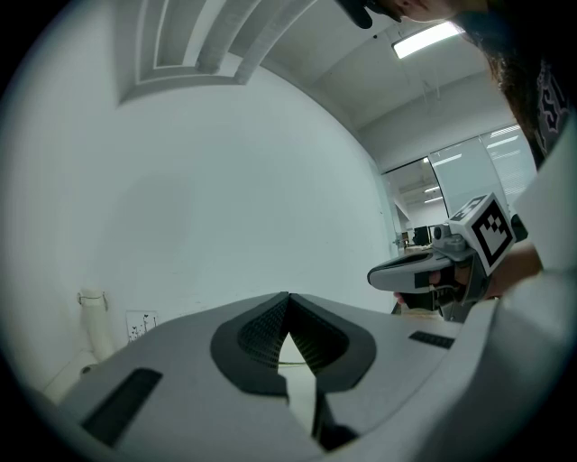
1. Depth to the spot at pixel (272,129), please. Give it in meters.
0.630 m.
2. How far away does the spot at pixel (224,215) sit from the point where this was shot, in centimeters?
Somewhere near 41.5 cm.
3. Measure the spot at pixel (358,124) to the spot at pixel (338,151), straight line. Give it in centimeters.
Approximately 224.1 cm.
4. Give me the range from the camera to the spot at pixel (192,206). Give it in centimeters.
It's about 35.7 cm away.
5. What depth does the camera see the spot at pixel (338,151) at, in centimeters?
Roughly 110.8 cm.
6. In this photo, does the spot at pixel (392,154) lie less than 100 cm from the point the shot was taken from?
no
